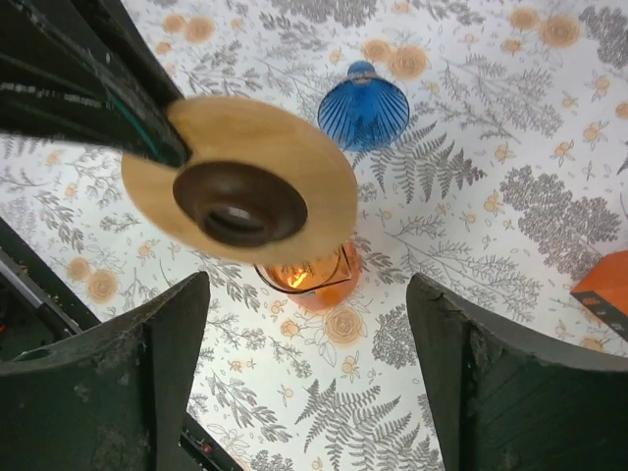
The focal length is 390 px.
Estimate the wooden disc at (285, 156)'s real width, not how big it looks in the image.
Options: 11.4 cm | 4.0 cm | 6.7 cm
11.4 cm
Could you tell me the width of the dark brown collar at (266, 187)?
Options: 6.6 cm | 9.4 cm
6.6 cm
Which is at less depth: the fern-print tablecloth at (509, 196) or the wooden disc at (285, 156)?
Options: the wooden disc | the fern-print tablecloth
the wooden disc
